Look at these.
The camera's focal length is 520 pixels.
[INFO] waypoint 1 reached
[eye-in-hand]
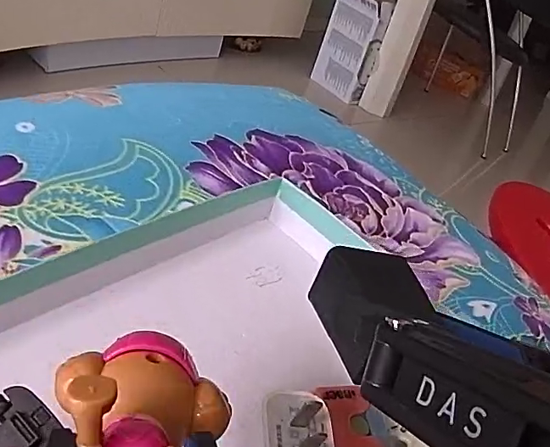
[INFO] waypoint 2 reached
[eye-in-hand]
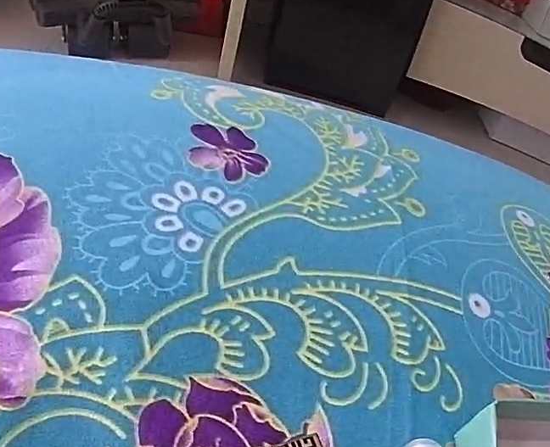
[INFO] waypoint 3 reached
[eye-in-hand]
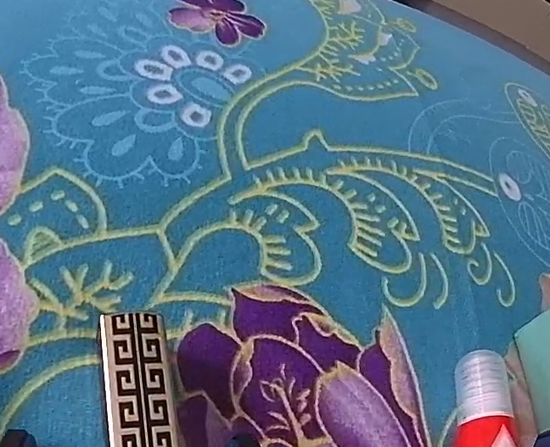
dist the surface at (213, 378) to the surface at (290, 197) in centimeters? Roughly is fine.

About 7 centimeters.

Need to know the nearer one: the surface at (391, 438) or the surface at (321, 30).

The surface at (391, 438).

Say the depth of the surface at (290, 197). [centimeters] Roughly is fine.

About 18 centimeters.

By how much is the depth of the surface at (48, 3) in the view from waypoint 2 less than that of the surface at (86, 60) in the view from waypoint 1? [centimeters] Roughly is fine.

35 centimeters.

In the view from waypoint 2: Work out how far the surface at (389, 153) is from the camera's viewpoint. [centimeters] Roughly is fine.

About 33 centimeters.

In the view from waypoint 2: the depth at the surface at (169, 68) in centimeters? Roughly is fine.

About 115 centimeters.

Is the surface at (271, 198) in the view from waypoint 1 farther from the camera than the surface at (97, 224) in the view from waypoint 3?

Yep.

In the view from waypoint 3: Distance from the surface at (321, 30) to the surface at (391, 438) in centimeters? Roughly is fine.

About 19 centimeters.

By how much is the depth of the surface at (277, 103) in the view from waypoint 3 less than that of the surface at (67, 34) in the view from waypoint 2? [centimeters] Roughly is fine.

91 centimeters.

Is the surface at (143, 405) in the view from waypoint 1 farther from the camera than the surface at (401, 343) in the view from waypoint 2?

Nope.

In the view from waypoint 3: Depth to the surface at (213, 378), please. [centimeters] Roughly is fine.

About 13 centimeters.

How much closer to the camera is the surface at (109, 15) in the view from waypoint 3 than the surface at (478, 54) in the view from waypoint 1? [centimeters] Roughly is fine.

231 centimeters.

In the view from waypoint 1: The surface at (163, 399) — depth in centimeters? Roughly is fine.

About 12 centimeters.

